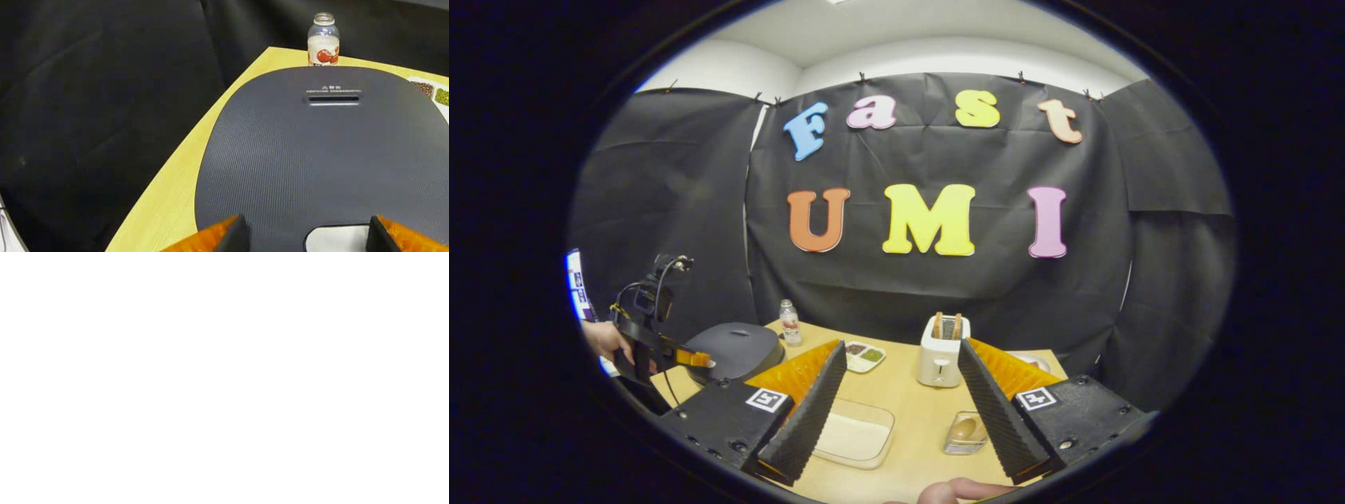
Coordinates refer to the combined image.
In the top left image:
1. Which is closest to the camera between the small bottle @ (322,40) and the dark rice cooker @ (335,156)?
the dark rice cooker
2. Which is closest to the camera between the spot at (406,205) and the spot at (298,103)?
the spot at (406,205)
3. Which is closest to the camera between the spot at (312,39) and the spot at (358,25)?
the spot at (312,39)
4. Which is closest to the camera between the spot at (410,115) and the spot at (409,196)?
the spot at (409,196)
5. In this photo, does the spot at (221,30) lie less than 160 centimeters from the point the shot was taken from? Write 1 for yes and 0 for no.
1
